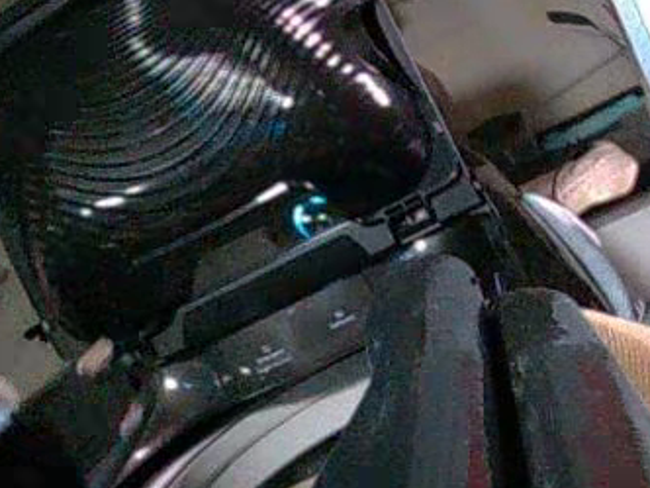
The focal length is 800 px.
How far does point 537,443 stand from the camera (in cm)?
6.5

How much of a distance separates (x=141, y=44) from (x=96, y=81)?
0.210 ft

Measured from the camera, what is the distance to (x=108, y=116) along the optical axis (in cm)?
83.5

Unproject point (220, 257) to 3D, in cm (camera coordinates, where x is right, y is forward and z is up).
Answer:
(-11.3, 87.4, -1.5)

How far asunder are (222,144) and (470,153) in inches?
9.91

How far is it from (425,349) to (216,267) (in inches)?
32.13

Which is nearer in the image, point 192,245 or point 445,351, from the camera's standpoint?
point 445,351

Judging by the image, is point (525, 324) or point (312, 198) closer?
point (525, 324)

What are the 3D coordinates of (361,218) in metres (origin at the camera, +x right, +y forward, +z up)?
(0.037, 0.820, 0.027)

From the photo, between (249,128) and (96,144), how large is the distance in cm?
16.6

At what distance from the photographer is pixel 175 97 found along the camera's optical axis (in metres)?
0.81

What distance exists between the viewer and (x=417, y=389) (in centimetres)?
6.9

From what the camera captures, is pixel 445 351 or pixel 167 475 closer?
pixel 445 351

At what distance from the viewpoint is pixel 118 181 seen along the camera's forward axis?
2.754 ft

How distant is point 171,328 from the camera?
90.8 centimetres

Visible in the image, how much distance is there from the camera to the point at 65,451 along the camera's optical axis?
6.46 inches

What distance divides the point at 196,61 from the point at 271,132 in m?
0.10

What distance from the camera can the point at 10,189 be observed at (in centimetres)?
90.1

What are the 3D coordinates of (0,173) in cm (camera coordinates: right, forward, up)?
(-35.2, 90.6, 7.7)

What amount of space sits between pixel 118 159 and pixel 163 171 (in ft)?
0.16

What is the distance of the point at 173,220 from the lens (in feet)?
2.76
